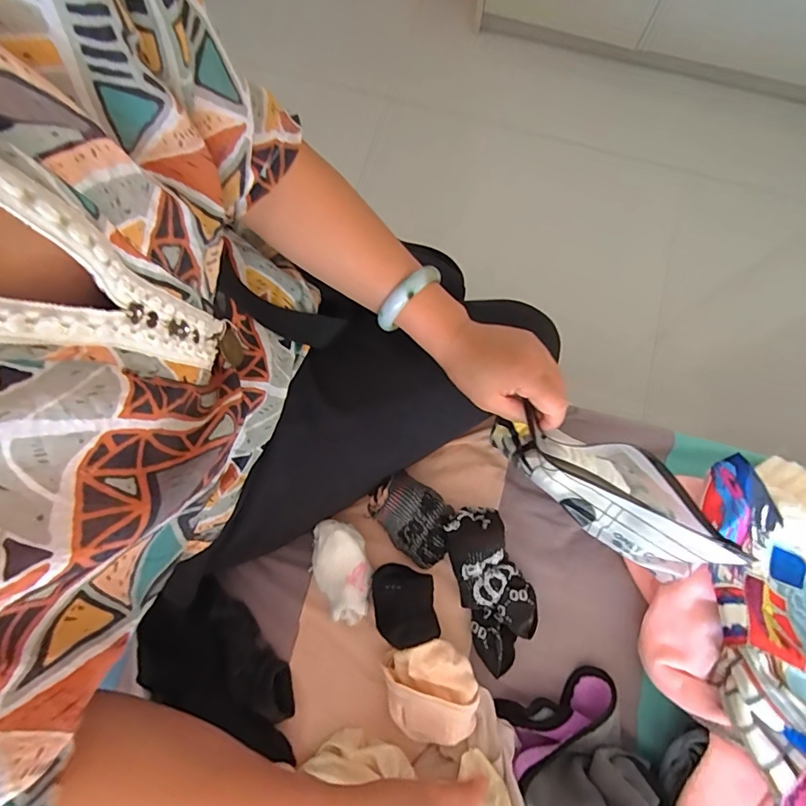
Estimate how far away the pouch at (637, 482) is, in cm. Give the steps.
Edge pixels: (523, 400), (699, 568)
True size ~ 22.7 cm
Size in pixels = sqrt((699 - 523)**2 + (568 - 400)**2) = 243 px
Focal length ~ 480 px
Distance from the camera = focal length * true size / size in pixels = 480 * 22.7 / 243 = 44.8 cm
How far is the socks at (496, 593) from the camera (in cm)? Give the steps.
Edge pixels: (462, 508), (508, 670)
True size ~ 16.4 cm
Size in pixels = sqrt((508 - 462)**2 + (670 - 508)**2) = 168 px
Distance from the camera = focal length * true size / size in pixels = 480 * 16.4 / 168 = 46.9 cm
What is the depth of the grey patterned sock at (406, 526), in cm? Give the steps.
Edge pixels: (378, 486), (446, 553)
True size ~ 9.8 cm
Size in pixels = sqrt((446 - 378)**2 + (553 - 486)**2) = 95 px
Distance from the camera = focal length * true size / size in pixels = 480 * 9.8 / 95 = 49.5 cm
